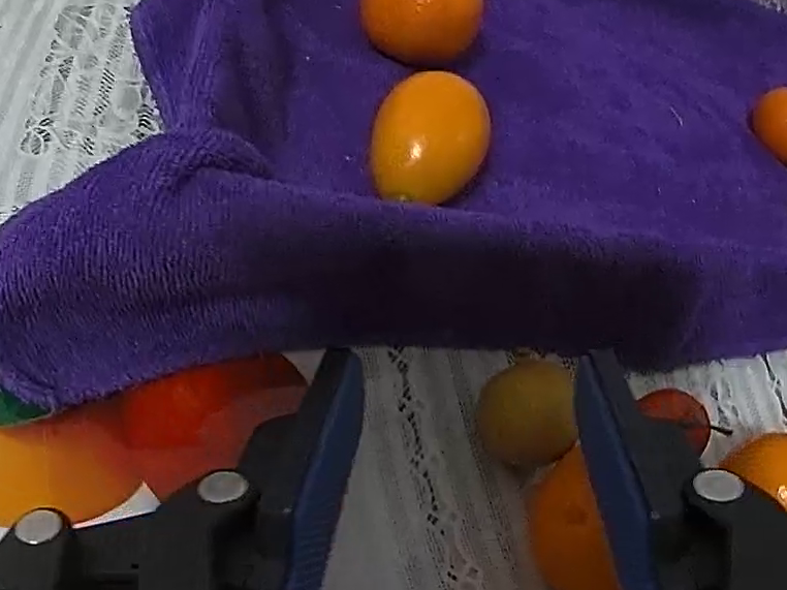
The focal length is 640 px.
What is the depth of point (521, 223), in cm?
14.1
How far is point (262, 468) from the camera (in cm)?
7.8
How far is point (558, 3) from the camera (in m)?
0.30
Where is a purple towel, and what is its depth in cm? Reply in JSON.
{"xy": [654, 277], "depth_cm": 15.2}
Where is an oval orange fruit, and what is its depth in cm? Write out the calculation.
Location: (425, 1)
Endpoints: (359, 7), (482, 7)
Apparent span = 482 − 359 = 123 px
Actual span ≈ 4.2 cm
Depth = focal length × actual span ÷ apparent span = 640 × 4.2 ÷ 123 = 21.9 cm
